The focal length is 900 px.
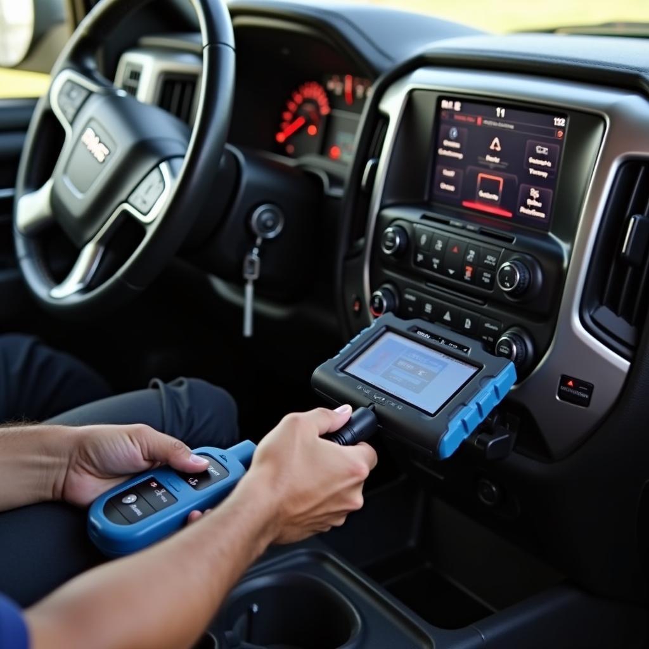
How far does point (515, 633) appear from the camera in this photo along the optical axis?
48.1 inches

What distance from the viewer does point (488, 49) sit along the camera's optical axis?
4.15 feet

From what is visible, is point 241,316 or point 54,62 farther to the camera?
point 54,62

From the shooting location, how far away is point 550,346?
1.12 meters

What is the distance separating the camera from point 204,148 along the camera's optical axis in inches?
50.6

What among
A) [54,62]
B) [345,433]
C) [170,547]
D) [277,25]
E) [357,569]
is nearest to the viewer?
[170,547]

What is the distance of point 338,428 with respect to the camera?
0.96 m

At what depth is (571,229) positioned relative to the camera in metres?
1.11

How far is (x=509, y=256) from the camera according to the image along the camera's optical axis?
3.84 ft

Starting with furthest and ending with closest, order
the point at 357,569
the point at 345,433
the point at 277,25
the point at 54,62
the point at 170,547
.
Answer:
the point at 54,62
the point at 277,25
the point at 357,569
the point at 345,433
the point at 170,547

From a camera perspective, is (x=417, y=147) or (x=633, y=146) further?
(x=417, y=147)

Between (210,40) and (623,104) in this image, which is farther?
(210,40)

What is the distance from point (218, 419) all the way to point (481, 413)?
48 cm

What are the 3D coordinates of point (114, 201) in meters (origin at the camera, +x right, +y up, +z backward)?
(-0.33, 0.20, -1.43)

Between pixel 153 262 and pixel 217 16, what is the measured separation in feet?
1.23

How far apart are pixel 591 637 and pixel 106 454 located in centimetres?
76

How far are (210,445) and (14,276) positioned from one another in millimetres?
832

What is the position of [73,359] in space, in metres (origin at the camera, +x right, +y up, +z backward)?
(-0.47, -0.07, -1.67)

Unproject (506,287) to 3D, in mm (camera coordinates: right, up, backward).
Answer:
(234, 48, -1154)

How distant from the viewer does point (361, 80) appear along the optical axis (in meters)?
1.71

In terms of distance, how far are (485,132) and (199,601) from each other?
0.78 meters

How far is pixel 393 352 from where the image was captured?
3.77 feet

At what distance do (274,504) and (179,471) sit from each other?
0.54ft
